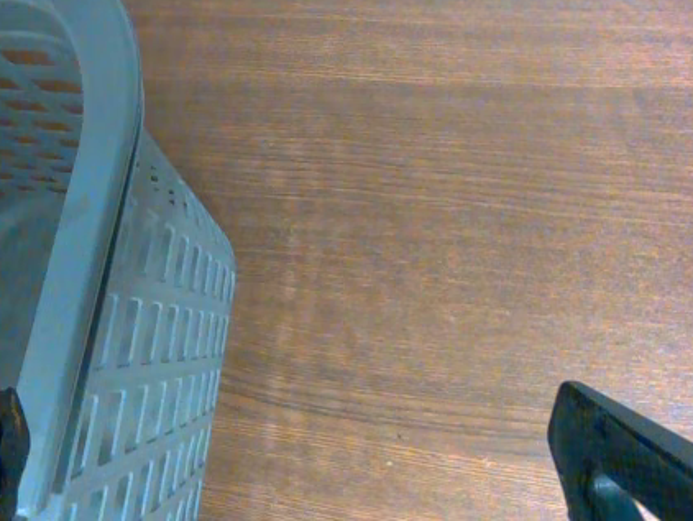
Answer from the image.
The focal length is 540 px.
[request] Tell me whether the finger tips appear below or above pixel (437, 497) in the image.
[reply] Above
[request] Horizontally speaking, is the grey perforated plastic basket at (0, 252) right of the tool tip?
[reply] No
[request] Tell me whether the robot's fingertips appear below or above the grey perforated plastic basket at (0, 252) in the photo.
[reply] Below
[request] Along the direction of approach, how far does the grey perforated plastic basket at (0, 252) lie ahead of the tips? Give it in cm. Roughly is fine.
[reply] 33 cm
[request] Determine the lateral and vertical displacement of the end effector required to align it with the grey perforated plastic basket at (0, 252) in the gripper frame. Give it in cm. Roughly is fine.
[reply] Left: 25 cm, then down: 15 cm
